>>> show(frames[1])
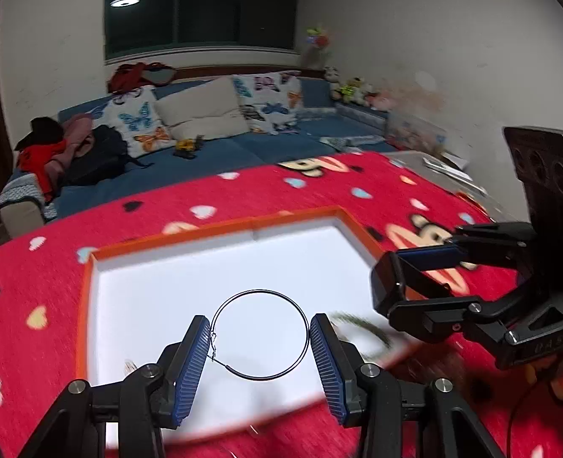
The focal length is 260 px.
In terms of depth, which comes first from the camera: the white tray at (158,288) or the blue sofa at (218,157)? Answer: white tray
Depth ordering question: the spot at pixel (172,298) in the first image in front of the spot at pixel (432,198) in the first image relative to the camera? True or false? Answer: True.
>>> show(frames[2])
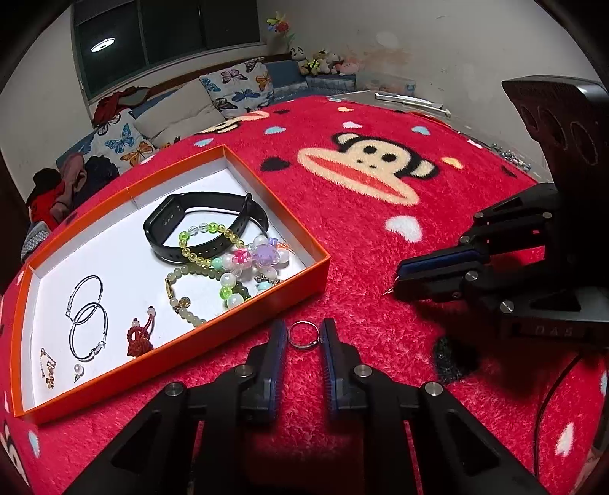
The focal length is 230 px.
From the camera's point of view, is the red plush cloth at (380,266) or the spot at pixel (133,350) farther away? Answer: red plush cloth at (380,266)
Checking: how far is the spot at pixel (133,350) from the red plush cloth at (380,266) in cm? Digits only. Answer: 16.8
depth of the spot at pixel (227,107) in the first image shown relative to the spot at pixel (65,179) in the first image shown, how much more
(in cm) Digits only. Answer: 68.1
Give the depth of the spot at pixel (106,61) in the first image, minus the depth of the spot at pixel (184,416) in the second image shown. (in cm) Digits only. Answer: 137.3
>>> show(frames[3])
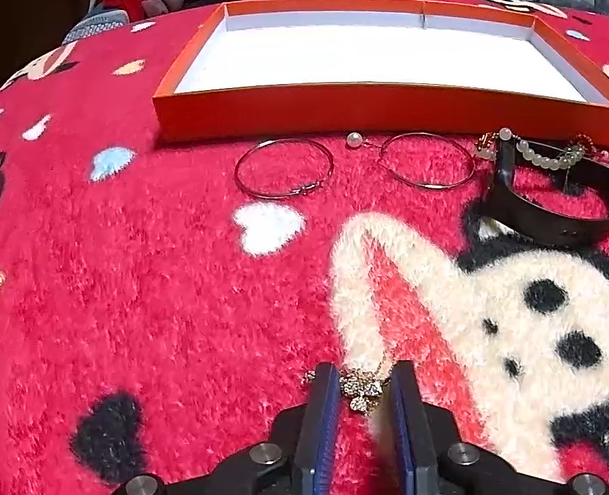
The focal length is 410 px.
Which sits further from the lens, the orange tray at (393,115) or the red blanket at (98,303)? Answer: orange tray
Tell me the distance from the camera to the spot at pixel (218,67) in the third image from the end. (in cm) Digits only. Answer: 181.6
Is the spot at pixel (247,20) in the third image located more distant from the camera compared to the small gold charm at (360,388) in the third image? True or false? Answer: True.
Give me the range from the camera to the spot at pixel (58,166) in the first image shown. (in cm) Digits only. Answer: 85.8
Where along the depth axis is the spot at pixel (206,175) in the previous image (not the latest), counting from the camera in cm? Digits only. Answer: 22.7
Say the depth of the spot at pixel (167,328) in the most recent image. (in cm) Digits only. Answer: 14.7
